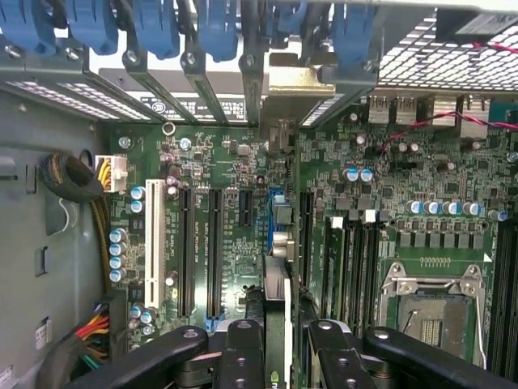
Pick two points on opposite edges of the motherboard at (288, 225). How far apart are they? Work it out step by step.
Physical span ≈ 27.3 cm
Opposite edges: (112, 216), (497, 237)
Span in the image = √((497 - 112)² + (237 - 216)²) = 386 px
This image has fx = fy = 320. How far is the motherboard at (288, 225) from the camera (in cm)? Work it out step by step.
Distance from the camera = focal length · physical span / span in the image = 320 · 27.3 / 386 = 22.6 cm
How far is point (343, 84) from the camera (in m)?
0.113
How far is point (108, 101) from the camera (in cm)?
15.6
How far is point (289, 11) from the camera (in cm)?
9.6
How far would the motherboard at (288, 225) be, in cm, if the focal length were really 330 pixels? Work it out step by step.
Distance from the camera = focal length · physical span / span in the image = 330 · 27.3 / 386 = 23.3 cm
